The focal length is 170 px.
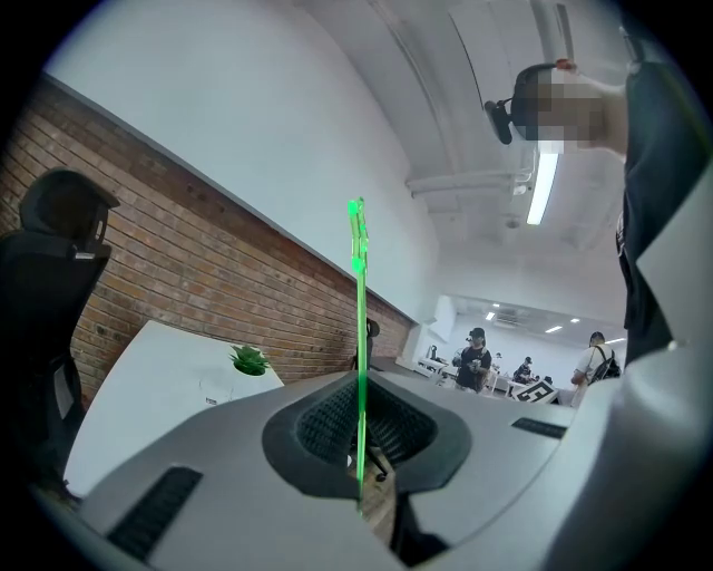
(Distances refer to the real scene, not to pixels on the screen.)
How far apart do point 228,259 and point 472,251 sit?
359.0cm

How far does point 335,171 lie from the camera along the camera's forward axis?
1.026 m

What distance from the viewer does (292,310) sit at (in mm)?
1103

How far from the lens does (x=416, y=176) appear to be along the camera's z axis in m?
1.980

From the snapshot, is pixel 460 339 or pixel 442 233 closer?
pixel 442 233

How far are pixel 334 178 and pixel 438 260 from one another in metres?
2.760

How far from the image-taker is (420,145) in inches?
61.52

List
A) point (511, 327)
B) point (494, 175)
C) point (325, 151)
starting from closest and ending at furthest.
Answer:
point (325, 151) < point (494, 175) < point (511, 327)

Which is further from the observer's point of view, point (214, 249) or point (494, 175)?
point (494, 175)

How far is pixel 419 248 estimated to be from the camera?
234.1 cm

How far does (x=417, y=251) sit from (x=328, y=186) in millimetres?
1664

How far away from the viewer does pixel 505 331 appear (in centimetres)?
487.1

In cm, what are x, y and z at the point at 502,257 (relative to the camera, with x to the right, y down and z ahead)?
(262.4, -55.4, 249.4)

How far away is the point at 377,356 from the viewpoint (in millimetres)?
2131

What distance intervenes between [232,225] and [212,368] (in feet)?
2.261

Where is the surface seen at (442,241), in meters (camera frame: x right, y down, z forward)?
(1.711, -0.938, 3.161)

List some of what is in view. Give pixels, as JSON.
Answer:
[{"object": "thin green star stick", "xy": [359, 325]}]

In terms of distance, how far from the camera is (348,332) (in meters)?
1.596
